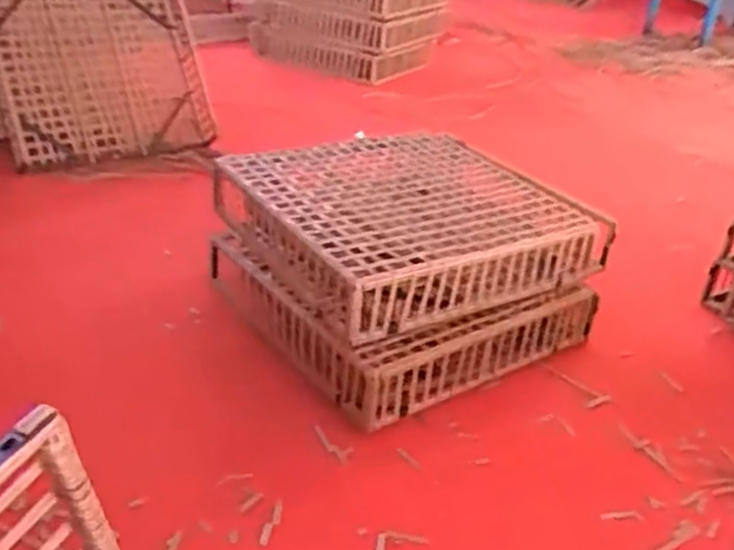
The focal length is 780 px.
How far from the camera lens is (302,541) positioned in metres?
1.252

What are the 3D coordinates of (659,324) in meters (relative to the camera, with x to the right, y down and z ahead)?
(0.726, 0.123, 1.943)

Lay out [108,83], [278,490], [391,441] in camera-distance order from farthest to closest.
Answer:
[108,83], [391,441], [278,490]

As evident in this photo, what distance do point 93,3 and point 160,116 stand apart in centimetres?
38.5

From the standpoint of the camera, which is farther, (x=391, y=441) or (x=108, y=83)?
(x=108, y=83)

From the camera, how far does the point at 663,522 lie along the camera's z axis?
1.330 meters

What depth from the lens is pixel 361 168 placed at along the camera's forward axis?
6.043 feet

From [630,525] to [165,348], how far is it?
98.2 cm

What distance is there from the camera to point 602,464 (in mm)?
1462

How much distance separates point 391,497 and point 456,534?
13.0 cm

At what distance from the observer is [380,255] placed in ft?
4.729

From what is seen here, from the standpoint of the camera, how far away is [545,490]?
1387 millimetres

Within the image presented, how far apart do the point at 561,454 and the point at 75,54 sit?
1850 millimetres

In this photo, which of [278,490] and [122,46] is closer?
[278,490]

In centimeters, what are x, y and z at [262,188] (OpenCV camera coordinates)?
(-22.8, -18.9, 170.8)

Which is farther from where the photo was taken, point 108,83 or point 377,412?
point 108,83

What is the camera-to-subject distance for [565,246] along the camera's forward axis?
166.4 centimetres

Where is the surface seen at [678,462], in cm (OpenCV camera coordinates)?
(59.5, 35.7, 149.5)

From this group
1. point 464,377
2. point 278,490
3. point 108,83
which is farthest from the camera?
point 108,83

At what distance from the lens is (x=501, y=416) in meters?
1.523

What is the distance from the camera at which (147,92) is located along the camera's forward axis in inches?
96.49

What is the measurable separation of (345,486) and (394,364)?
0.229 meters

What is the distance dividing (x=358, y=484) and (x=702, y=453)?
2.287 feet
